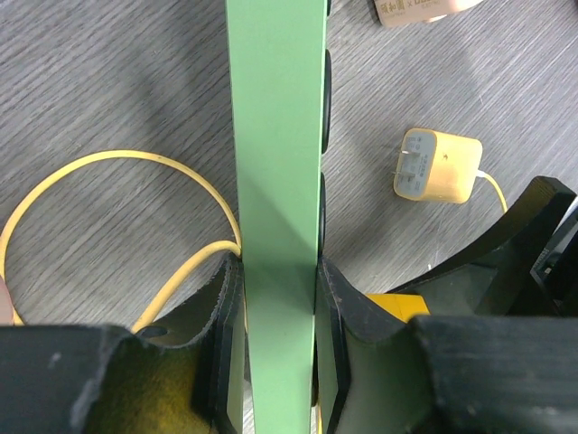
What's the camera depth reading for the spot at 51,55? Tell me briefly. 130 mm from the camera.
The spot at 358,103 — depth? Tell me briefly. Approximately 199 mm.
what depth is the spot at 498,230 at
Tell me briefly. Depth: 189 mm.
The spot at 553,171 vs the spot at 396,131: is the first one farther from the camera? Yes
What is the depth value of the spot at 32,117? Tell me briefly. The spot at 32,117 sits about 132 mm away.
Looking at this photo, what's the depth of the spot at 275,309? Tell me briefly. Close to 139 mm.
Could you tell me how far apart the spot at 358,103 and the spot at 51,55 really are? Tell me briefly. I get 144 mm.
